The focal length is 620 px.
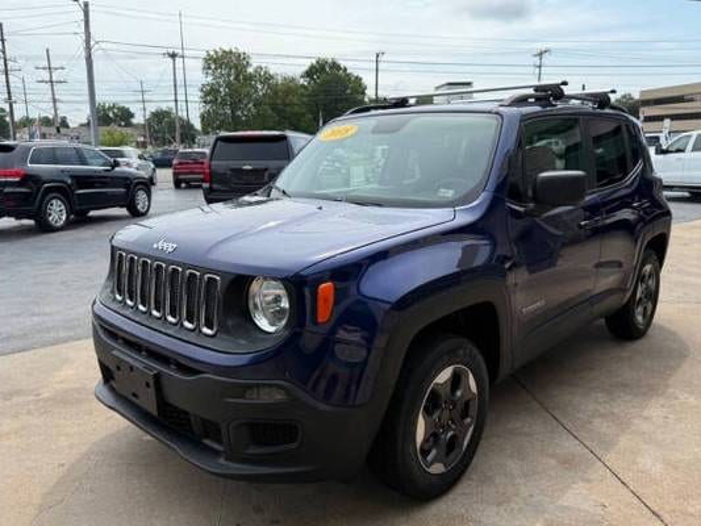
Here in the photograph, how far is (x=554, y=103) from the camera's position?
3.90 m

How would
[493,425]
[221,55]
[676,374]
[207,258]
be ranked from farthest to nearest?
1. [221,55]
2. [676,374]
3. [493,425]
4. [207,258]

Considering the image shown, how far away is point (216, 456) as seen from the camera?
2396 mm

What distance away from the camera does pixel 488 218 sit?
2975 millimetres

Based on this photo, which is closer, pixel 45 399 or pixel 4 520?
pixel 4 520

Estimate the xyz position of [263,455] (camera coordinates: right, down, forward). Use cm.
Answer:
(-32, 72, 232)

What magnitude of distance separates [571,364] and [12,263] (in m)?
7.71

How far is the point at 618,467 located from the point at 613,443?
0.85 ft

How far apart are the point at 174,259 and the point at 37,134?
178 ft

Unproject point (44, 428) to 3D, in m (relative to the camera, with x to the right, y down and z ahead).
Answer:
(-1.78, 0.96, 3.63)

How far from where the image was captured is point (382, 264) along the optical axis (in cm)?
242

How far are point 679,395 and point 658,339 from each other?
1180 millimetres

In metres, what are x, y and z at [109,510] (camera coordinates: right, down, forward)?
(-1.08, 1.11, 2.81)

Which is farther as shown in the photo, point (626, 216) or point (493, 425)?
point (626, 216)

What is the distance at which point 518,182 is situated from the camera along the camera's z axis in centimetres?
323

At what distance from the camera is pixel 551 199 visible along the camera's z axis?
311 cm

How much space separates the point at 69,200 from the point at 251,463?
11.5 metres

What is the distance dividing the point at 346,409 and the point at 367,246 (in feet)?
2.07

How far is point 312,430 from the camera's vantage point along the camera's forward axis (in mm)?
2275

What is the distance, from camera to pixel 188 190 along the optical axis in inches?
977

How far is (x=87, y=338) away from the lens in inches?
207

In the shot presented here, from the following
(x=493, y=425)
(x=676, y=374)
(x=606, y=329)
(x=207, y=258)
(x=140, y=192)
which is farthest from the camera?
(x=140, y=192)

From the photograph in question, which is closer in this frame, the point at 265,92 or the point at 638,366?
the point at 638,366
